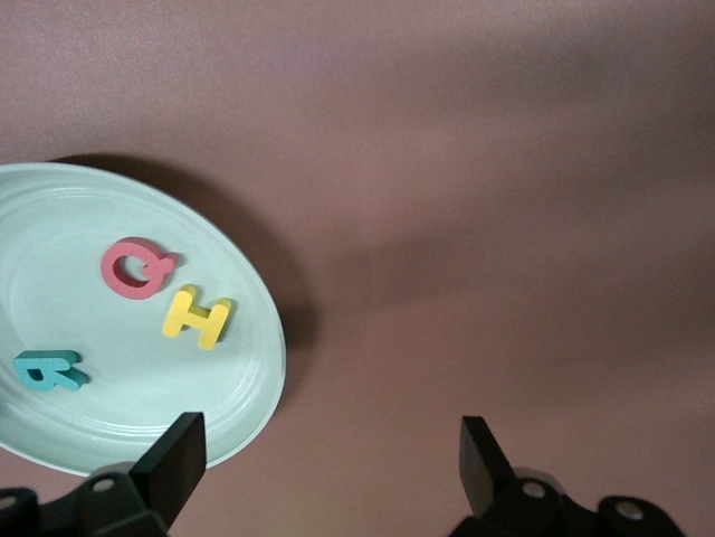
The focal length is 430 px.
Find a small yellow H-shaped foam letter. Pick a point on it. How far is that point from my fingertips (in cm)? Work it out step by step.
Where the fingertips would meet: pixel (333, 437), depth ≈ 16.4 cm
Small yellow H-shaped foam letter: pixel (184, 313), depth ≈ 23.7 cm
Ahead = object depth - fingertip depth = 23.7 - 16.4 = 7.3 cm
Right of the fingertips ≈ -8.6 cm
Down from the fingertips ≈ -4.0 cm
Straight-line distance = √(ahead² + right² + down²) = √(7.3² + (-8.6)² + (-4.0)²) = 12.0 cm
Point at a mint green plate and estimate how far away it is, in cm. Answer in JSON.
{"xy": [63, 212], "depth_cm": 21.8}
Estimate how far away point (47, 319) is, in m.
0.246
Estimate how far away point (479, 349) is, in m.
0.273
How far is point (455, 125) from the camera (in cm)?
21.4
